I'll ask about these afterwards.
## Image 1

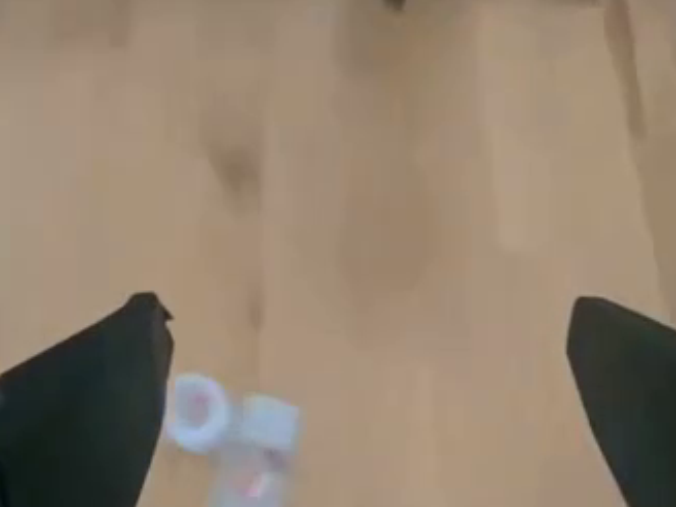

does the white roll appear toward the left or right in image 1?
left

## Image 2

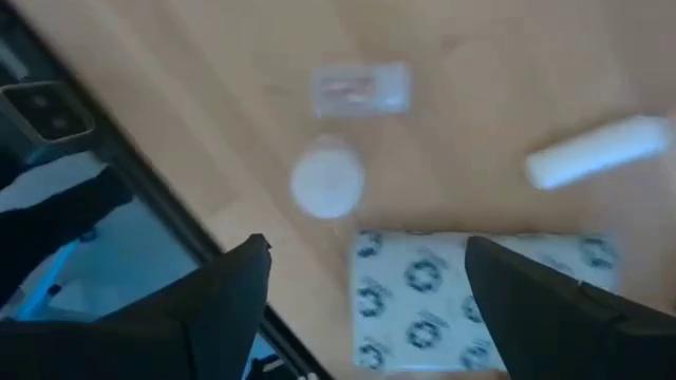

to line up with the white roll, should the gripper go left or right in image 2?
right

